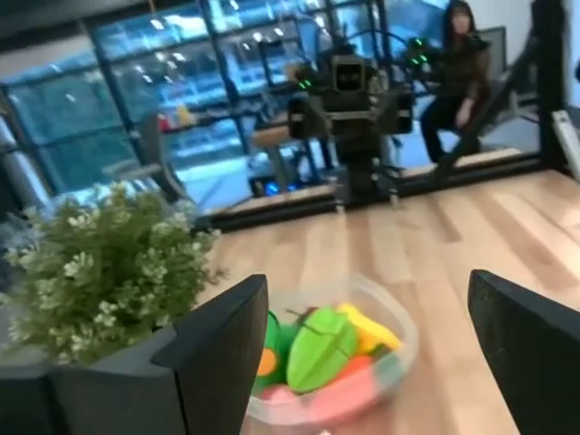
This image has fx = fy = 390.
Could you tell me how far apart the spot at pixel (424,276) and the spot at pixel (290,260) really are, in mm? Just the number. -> 227
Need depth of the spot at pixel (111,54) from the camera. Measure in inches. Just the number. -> 163.7
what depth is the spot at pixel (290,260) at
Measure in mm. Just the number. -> 643
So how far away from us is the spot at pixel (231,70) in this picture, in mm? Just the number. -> 4056
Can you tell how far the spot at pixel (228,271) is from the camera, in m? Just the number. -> 0.664
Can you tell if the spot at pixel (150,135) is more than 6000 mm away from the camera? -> No
